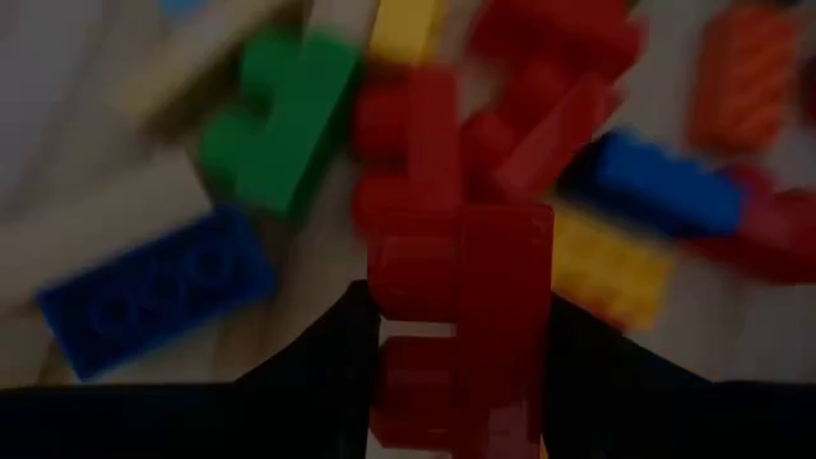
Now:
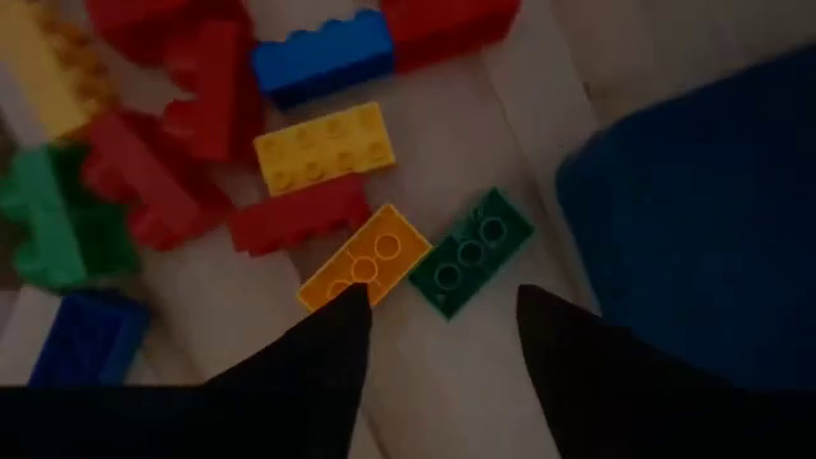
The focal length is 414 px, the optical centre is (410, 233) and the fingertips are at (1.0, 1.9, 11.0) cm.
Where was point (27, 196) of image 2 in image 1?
[289, 73]
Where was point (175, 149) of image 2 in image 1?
[477, 155]
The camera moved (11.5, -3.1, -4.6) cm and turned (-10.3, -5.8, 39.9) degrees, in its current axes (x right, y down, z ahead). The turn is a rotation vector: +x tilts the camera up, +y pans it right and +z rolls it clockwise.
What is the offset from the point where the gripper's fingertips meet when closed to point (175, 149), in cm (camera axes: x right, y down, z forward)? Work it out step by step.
Same point in image 1: (477, 155)
Lens distortion: small
Corrected for the turn = (477, 155) rotated by (10.3, 5.8, -39.9) degrees = (425, 37)
Shift in x = 425 - 175 = 250 px
Pixels from centre = 425 - 410 = 15 px
Depth = (focal length * move right - pixels from centre * move ahead) / shift = (414 * 11.5 - 15 * (-4.6)) / 250 = (4761 - (-69)) / 250 = 4830 / 250 = 19.3 cm
Right of the camera = (x - centre x) * depth / focal length = (175 - 410) * 19.3 / 414 = -11.0 cm
Down from the camera = (y - centre y) * depth / focal length = (149 - 233) * 19.3 / 414 = -3.9 cm
From the fingertips = (right, down, depth) - fingertips = (-11.0, -3.9, 19.3) - (1.0, 1.9, 11.0) = (-12.0, -5.8, 8.3) cm
Between the fingers? no
